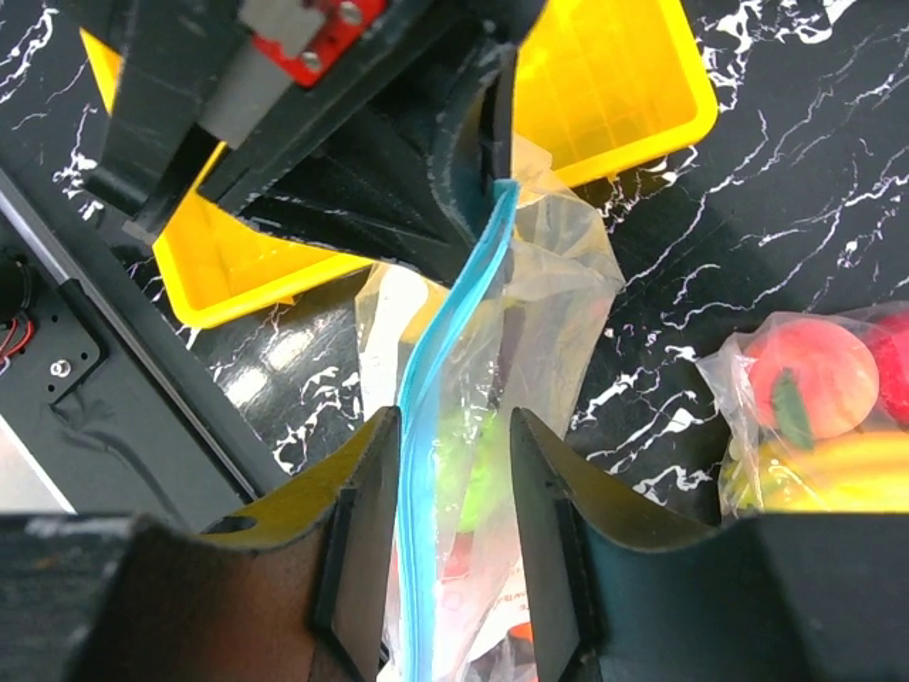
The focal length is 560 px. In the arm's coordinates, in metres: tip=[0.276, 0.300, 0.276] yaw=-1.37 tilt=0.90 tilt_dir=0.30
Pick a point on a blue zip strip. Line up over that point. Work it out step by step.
Blue zip strip: at (418, 398)
Spot straight below the gripper: (461, 413)
Gap right in the picture: about -0.011 m
Gap up in the picture: about 0.005 m
Picture right, in the arm's axes = (cos(yaw), sin(yaw)) = (cos(-1.37), sin(-1.37)) = (0.199, -0.980)
Picture up, in the arm's axes = (-sin(yaw), cos(yaw)) = (0.980, 0.199)
Move = gap right * picture right + gap up * picture up = -0.011 * (0.199, -0.980) + 0.005 * (0.980, 0.199) = (0.003, 0.012) m
New position = tip + move = (0.276, 0.300) + (0.003, 0.012) = (0.279, 0.312) m
Distance to move = sqrt(0.003^2 + 0.012^2) = 0.012 m
Lined up before the move (within 0.02 m)? 0.012 < 0.02, so yes
